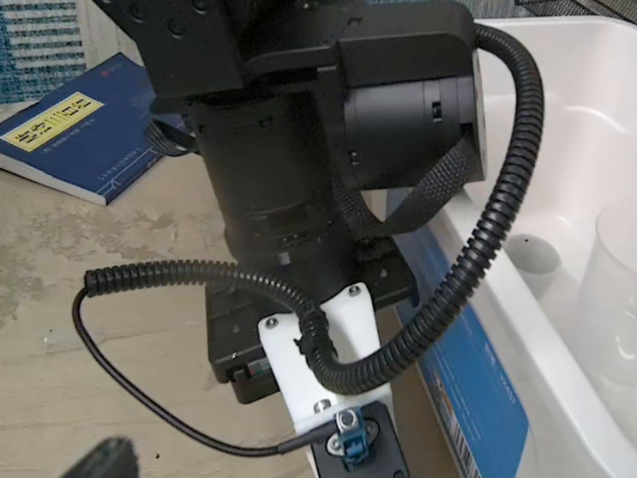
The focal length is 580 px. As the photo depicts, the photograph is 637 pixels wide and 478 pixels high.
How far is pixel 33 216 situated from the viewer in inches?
19.89

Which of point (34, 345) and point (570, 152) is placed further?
point (570, 152)

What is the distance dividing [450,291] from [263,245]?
10.8cm

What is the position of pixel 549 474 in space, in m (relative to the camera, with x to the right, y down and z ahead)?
(0.088, 0.082, 0.221)

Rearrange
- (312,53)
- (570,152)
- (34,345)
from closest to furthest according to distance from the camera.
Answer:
1. (312,53)
2. (34,345)
3. (570,152)

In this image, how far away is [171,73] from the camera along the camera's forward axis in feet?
0.718

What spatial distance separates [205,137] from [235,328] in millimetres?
91

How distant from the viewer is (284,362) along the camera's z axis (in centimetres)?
26.4

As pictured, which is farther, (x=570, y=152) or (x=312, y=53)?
(x=570, y=152)

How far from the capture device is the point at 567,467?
0.204 metres

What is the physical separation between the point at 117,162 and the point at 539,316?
42.6 centimetres

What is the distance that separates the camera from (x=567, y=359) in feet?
0.649

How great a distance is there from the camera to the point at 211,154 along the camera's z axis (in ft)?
0.817

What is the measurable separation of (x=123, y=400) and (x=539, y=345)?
0.883ft

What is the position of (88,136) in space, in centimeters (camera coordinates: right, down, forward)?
(-20.4, -9.2, 56.1)

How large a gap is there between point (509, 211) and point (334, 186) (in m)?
0.105

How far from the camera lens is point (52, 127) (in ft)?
1.843

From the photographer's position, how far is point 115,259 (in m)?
0.469

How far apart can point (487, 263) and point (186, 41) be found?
5.00 inches

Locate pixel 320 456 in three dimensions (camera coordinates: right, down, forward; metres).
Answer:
(0.003, 0.074, 0.231)

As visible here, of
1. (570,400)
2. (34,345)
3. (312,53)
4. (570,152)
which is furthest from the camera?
(570,152)

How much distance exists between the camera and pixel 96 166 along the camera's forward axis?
532 mm

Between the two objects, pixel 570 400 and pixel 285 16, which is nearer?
pixel 570 400
